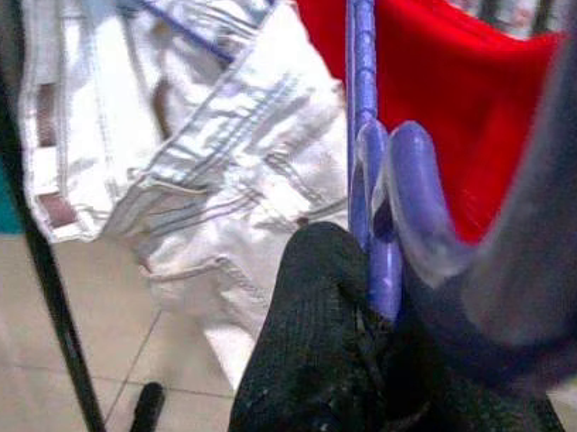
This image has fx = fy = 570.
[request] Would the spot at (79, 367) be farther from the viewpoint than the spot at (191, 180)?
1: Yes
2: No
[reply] 1: Yes
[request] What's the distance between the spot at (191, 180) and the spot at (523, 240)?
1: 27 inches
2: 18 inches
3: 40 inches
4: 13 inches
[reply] 4: 13 inches
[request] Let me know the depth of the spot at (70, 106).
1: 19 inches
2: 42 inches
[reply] 1: 19 inches
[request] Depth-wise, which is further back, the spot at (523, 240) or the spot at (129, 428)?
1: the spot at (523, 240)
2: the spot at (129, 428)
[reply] 2: the spot at (129, 428)
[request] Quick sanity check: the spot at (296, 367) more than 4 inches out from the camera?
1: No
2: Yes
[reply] 1: No
